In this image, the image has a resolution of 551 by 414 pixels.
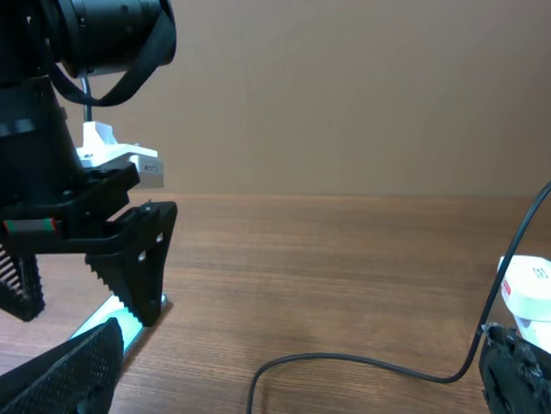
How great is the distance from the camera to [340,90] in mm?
558

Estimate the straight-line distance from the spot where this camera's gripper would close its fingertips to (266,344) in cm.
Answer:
26.7

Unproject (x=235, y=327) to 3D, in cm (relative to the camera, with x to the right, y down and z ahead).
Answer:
(-3.8, 11.8, 37.1)

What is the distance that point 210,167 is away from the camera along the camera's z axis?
0.673 metres

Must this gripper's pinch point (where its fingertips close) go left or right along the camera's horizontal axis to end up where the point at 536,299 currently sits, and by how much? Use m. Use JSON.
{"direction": "right", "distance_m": 0.209}

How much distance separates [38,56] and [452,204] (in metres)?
0.546

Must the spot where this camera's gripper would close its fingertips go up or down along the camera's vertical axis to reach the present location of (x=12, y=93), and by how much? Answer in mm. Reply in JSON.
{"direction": "up", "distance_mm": 89}

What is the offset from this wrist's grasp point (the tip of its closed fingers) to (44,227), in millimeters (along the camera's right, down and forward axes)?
(-122, -24, 100)

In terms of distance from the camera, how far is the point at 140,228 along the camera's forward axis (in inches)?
8.17

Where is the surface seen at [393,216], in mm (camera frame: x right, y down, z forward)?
(176, 15, 544)

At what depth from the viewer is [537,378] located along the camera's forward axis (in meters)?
0.069

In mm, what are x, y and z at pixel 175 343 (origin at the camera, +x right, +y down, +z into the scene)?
(-94, 129, 361)

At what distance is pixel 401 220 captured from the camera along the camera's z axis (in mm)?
534

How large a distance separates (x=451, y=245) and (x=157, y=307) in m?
0.370

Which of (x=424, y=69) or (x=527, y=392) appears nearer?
(x=527, y=392)

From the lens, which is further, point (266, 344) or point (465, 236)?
point (465, 236)

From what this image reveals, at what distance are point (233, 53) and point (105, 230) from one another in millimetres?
445

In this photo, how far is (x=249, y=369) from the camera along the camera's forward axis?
0.321 meters

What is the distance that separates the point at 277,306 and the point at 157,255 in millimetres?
183

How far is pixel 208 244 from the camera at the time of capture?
0.529 metres

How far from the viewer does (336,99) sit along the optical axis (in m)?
0.566

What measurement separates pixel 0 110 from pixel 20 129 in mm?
11

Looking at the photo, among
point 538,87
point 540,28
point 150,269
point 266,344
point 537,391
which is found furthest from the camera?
point 538,87

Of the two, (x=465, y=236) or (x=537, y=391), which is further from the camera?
(x=465, y=236)

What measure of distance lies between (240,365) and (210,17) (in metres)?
0.483

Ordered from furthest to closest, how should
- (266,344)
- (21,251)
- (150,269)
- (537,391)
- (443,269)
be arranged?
1. (443,269)
2. (266,344)
3. (150,269)
4. (21,251)
5. (537,391)

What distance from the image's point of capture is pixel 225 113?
620 mm
